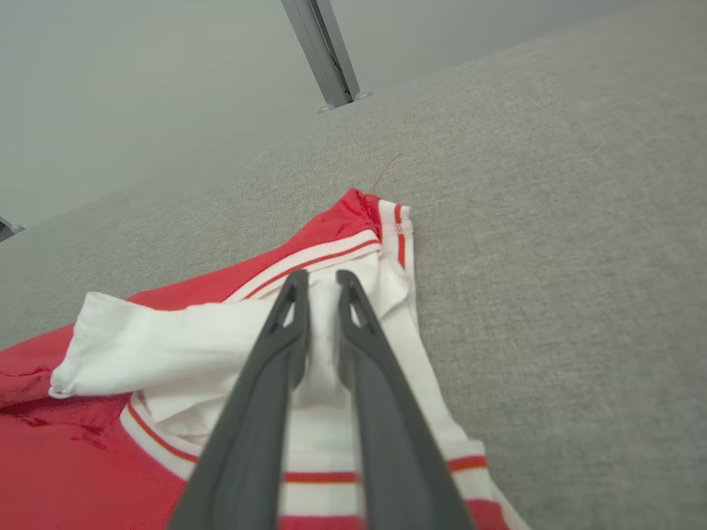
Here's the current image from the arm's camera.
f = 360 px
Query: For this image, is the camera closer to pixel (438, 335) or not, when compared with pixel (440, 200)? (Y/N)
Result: Y
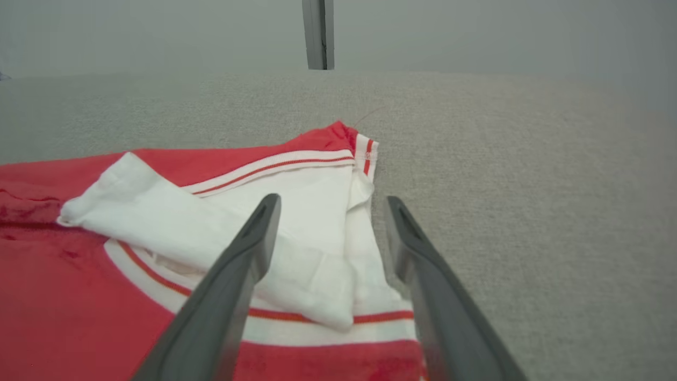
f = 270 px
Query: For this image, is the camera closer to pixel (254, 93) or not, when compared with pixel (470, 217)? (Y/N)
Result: N
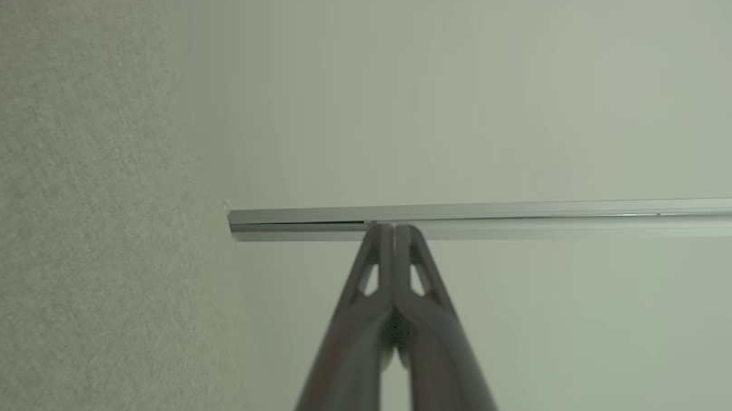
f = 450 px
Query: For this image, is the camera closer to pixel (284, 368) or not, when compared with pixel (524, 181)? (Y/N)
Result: N
